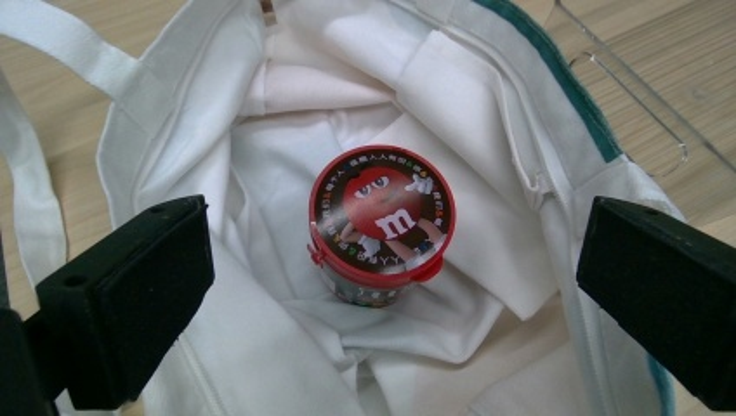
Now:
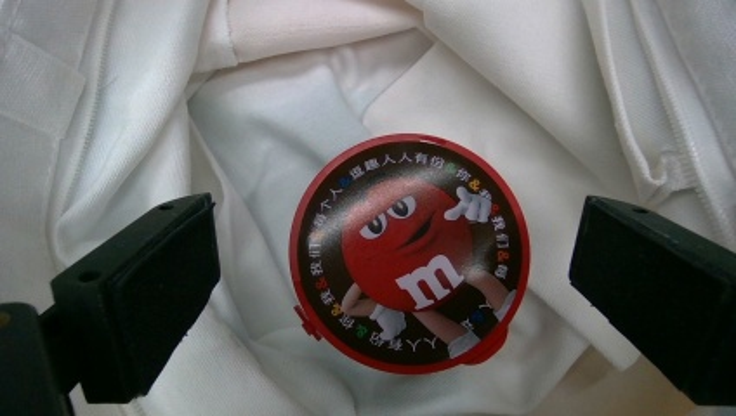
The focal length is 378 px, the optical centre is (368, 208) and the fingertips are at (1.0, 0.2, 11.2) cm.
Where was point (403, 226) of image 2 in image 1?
[381, 192]
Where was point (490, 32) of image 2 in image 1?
[437, 104]
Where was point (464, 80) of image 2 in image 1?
[422, 138]
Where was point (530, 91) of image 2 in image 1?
[463, 142]
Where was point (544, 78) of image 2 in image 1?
[471, 135]
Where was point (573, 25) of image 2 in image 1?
[489, 105]
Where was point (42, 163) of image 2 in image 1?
[139, 150]
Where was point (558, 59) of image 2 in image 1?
[479, 124]
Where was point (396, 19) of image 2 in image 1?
[378, 95]
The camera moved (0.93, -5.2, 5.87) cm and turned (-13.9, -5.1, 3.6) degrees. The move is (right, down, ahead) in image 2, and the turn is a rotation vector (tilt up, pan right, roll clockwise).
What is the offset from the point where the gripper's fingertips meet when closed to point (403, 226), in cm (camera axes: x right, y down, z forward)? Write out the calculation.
Match in image 1: (381, 192)
Lens distortion: small
Corrected for the turn = (381, 192) rotated by (13.9, 5.1, -3.6) degrees = (412, 95)
Disparity in y = 95 - 226 = -131 px
Pixels from centre = 95 - 208 = -113 px
Depth = (focal length · move down - pixels from centre · move ahead) / disparity = (378 · (-5.2) - (-113) · 5.87) / (-131) = (-1965.6 - (-663.31)) / (-131) = -1302.29 / (-131) = 9.9 cm
Right of the camera = (x - centre x) · depth / focal length = (403 - 368) · 9.9 / 378 = 0.9 cm
Down from the camera = (y - centre y) · depth / focal length = (226 - 208) · 9.9 / 378 = 0.5 cm
From the fingertips = (right, down, depth) - fingertips = (0.9, 0.5, 9.9) - (1.0, 0.2, 11.2) = (-0.1, 0.3, -1.3) cm
Would closing now pinch that exact spot? yes
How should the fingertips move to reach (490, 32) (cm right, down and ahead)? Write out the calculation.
Match in image 1: (437, 104)
Lens distortion: small
Corrected for the turn = (437, 104) rotated by (13.9, 5.1, -3.6) degrees = (471, -14)
Disparity in y = -14 - 32 = -46 px
Pixels from centre = -14 - 208 = -222 px
Depth = (focal length · move down - pixels from centre · move ahead) / disparity = (378 · (-5.2) - (-222) · 5.87) / (-46) = (-1965.6 - (-1303.14)) / (-46) = -662.46 / (-46) = 14.4 cm
Right of the camera = (x - centre x) · depth / focal length = (490 - 368) · 14.4 / 378 = 4.6 cm
Down from the camera = (y - centre y) · depth / focal length = (32 - 208) · 14.4 / 378 = -6.7 cm
From the fingertips = (right, down, depth) - fingertips = (4.6, -6.7, 14.4) - (1.0, 0.2, 11.2) = (3.6, -6.9, 3.2) cm
Would closing now pinch that exact spot? no
